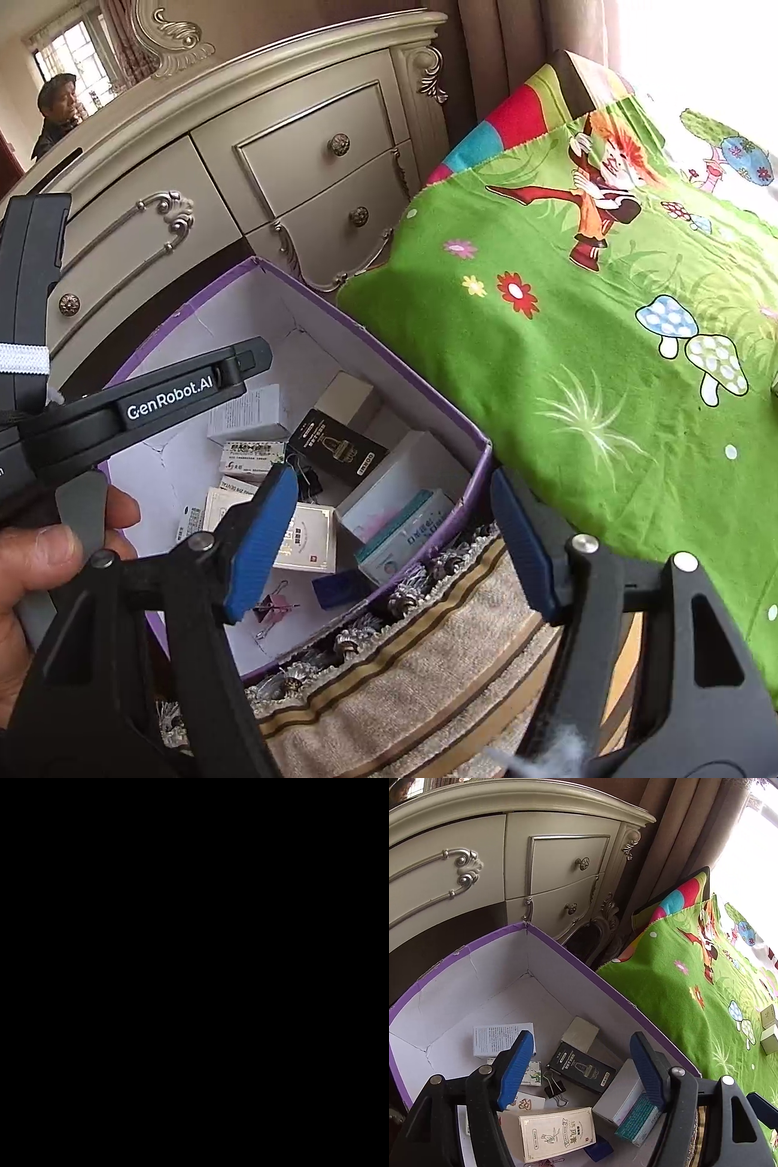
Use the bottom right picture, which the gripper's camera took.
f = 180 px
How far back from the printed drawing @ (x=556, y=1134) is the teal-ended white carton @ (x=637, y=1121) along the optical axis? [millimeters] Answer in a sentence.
From the viewpoint, the teal-ended white carton @ (x=637, y=1121) is farther than the printed drawing @ (x=556, y=1134) by approximately 22 mm.
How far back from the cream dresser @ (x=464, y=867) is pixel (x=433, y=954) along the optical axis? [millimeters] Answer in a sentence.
From the viewpoint, pixel (x=433, y=954) is farther than the cream dresser @ (x=464, y=867) by approximately 55 mm.
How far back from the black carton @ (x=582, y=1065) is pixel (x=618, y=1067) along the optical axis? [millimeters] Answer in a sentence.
From the viewpoint, pixel (x=618, y=1067) is farther than the black carton @ (x=582, y=1065) by approximately 38 mm.
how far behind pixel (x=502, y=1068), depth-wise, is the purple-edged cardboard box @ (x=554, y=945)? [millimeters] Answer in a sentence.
The purple-edged cardboard box @ (x=554, y=945) sits deeper in the scene than pixel (x=502, y=1068), by 151 mm.
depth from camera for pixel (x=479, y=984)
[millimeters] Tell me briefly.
Pixel (x=479, y=984) sits 235 mm from the camera.
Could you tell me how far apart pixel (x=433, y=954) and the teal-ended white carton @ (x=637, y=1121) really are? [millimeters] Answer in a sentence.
The straight-line distance between pixel (x=433, y=954) and the teal-ended white carton @ (x=637, y=1121) is 385 mm.
